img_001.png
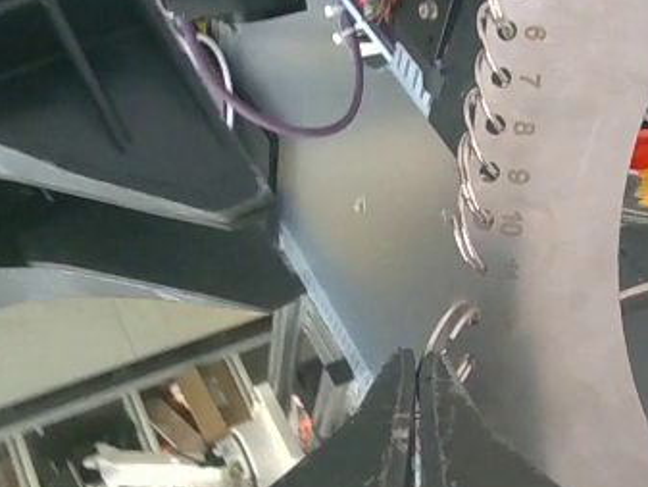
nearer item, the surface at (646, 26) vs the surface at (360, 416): The surface at (360, 416)
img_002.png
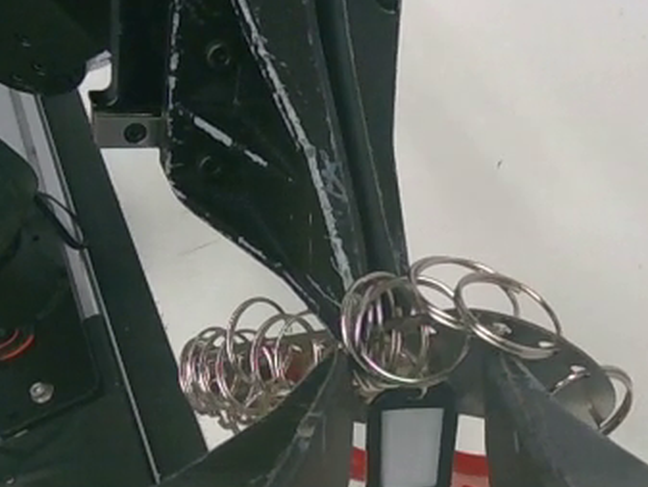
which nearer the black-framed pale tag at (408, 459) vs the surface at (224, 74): The black-framed pale tag at (408, 459)
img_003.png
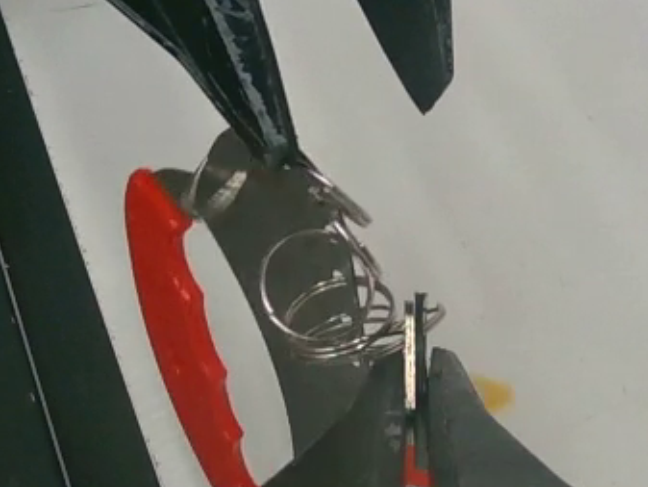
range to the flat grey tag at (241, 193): 16.5 cm
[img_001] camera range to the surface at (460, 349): 15.4 cm
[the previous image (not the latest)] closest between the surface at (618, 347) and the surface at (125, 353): The surface at (618, 347)
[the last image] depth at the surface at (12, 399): 35.0 cm
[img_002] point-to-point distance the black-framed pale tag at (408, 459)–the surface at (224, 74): 10.7 cm
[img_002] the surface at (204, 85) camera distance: 20.0 cm
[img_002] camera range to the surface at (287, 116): 17.0 cm
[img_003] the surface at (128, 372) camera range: 36.1 cm
